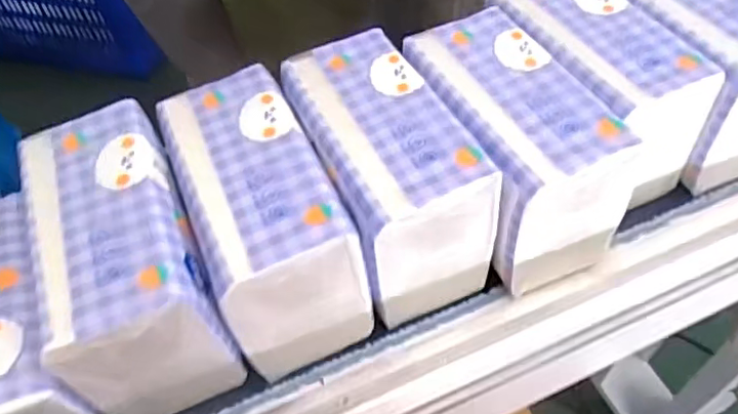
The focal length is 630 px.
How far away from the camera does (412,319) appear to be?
12.72 inches

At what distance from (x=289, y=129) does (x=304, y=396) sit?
12.9 cm

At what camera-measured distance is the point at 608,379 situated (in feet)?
3.51

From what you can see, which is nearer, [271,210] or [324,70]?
[271,210]

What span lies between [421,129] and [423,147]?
0.43 inches

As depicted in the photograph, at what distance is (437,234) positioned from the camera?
0.28 metres

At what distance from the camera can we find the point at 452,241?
0.932 ft

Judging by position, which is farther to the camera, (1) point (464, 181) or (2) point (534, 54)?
(2) point (534, 54)

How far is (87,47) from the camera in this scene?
5.473ft

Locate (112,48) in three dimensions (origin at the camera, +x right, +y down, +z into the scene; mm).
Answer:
(-689, -425, 1680)

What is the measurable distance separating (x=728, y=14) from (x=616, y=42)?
0.214 ft

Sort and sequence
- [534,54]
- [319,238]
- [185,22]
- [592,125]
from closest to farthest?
1. [319,238]
2. [592,125]
3. [534,54]
4. [185,22]

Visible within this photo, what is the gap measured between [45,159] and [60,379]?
0.10m

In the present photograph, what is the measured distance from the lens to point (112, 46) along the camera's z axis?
167.4 cm

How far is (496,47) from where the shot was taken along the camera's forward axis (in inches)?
12.47

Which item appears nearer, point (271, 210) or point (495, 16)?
point (271, 210)

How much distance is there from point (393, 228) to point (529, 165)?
0.07m

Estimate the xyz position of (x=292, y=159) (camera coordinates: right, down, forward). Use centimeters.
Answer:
(-3.3, -2.1, 27.2)

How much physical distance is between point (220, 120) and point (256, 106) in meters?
0.02

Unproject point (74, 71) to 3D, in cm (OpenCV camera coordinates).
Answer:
(-85.2, -39.3, 180.9)

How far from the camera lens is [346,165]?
279 mm

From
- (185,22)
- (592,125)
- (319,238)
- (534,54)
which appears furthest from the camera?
(185,22)

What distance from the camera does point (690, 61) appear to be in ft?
1.00
